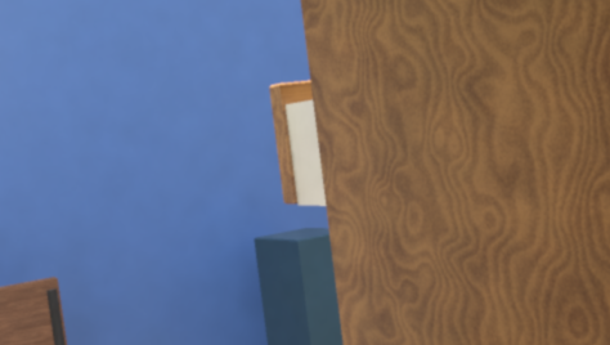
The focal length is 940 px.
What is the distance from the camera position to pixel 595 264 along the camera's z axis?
1.037ft

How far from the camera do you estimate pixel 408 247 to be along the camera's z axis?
404 mm

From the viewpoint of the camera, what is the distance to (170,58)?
292.6 centimetres

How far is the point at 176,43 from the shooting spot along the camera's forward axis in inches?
115.66

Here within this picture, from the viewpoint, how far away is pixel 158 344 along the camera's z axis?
9.456 feet

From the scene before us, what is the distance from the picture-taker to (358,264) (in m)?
0.44

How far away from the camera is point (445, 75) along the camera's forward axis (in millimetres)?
369

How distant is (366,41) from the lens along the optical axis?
16.21 inches

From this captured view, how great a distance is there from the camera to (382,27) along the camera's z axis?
1.313 ft
